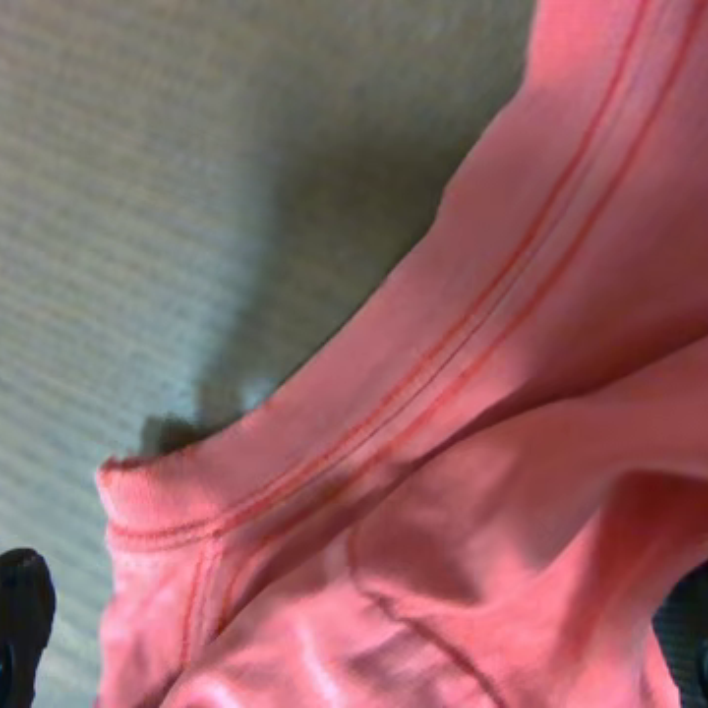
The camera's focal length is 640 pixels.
| approach-axis distance from the gripper tips to the red fabric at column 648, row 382 | 1.7 centimeters |
| the red fabric side relative to gripper (left/right) | right |
| Up/down (gripper camera) from the gripper axis to the red fabric | up |
